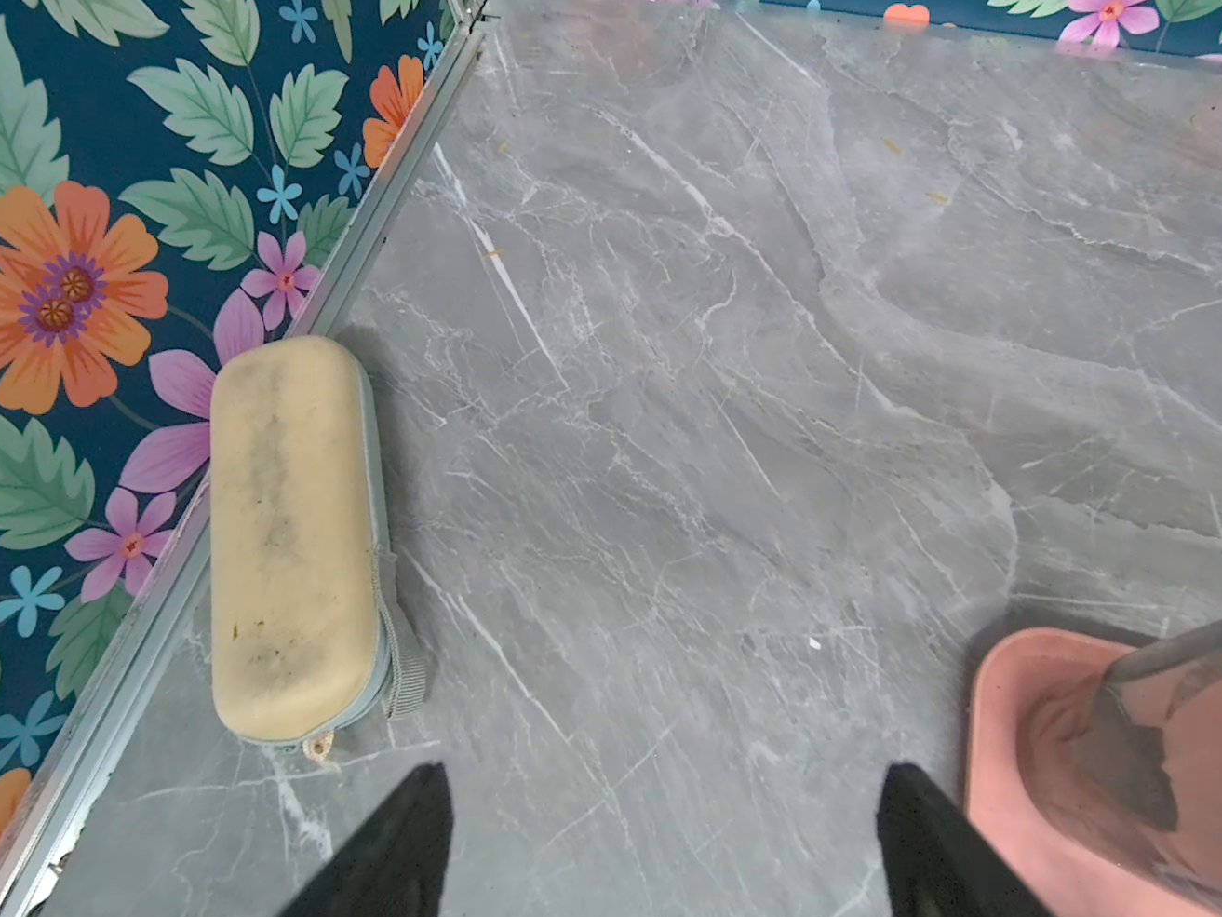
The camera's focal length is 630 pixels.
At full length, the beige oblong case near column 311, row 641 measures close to 17.3 cm.
